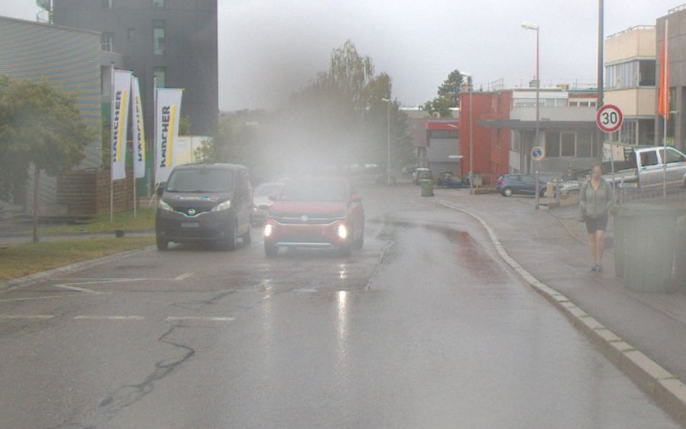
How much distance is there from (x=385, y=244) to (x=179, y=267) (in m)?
7.85

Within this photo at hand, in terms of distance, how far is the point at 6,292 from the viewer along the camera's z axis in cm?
1562

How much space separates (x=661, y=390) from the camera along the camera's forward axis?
809cm

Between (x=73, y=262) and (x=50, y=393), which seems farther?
(x=73, y=262)

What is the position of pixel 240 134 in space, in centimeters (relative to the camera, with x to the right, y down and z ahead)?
(-419, -315, 4692)

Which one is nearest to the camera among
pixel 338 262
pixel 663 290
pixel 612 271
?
pixel 663 290

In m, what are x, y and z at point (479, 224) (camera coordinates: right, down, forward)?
(4.42, 0.32, 36.34)

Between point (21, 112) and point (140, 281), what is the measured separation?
5.11 metres

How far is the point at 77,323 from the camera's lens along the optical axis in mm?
12368

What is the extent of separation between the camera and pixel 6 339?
36.0 ft

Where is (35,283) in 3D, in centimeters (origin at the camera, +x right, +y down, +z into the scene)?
(-457, 98, 1739)

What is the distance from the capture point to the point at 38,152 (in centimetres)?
2089

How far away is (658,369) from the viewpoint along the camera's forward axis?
8377mm

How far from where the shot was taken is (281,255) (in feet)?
73.6

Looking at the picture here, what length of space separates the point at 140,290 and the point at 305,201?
25.4 ft

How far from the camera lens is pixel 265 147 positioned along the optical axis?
5592cm

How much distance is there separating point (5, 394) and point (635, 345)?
517 centimetres

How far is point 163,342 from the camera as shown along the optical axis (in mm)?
10829

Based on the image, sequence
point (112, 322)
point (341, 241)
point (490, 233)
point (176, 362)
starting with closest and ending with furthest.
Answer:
point (176, 362), point (112, 322), point (341, 241), point (490, 233)

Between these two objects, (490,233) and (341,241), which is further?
(490,233)

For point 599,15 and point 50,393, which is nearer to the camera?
point 50,393

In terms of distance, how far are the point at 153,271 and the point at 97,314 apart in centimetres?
568

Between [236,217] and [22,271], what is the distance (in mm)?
6475
